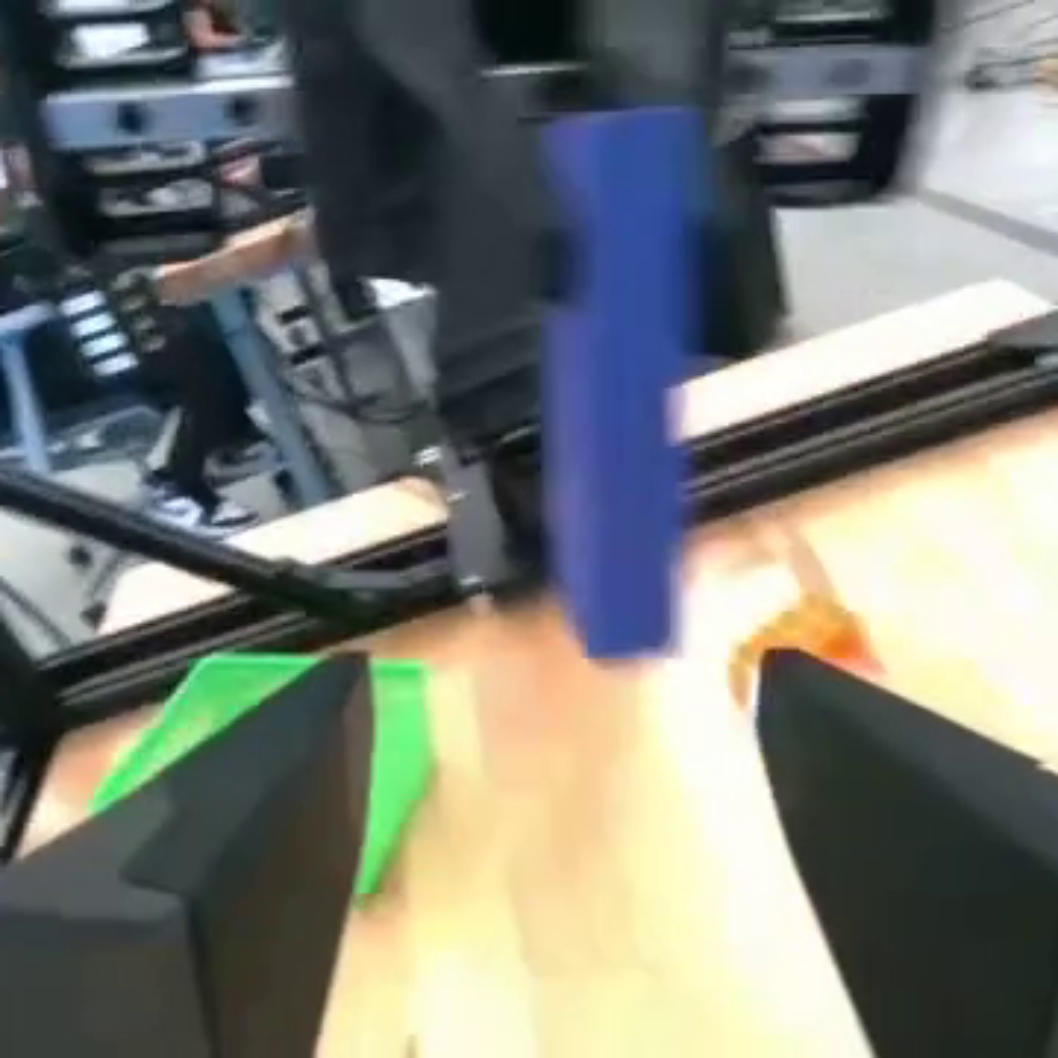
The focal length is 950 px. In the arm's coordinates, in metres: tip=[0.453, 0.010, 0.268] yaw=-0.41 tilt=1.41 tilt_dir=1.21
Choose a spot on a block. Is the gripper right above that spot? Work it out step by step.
Block: pixel (618, 383)
Where the gripper would land: below the picture
Gap right in the picture ~ 0.014 m
Gap up in the picture ~ 0.039 m
Picture right, in the arm's axes = (cos(yaw), sin(yaw)) = (cos(-0.41), sin(-0.41)) = (0.917, -0.399)
Picture up, in the arm's axes = (-sin(yaw), cos(yaw)) = (0.399, 0.917)
Move = gap right * picture right + gap up * picture up = 0.014 * (0.917, -0.399) + 0.039 * (0.399, 0.917) = (0.028, 0.030) m
Target = tip + move = (0.453, 0.010) + (0.028, 0.030) = (0.481, 0.040) m
Length of the move = sqrt(0.028**2 + 0.030**2) = 0.041 m
Lined up (within 0.02 m)? 0.041 >= 0.02, so no
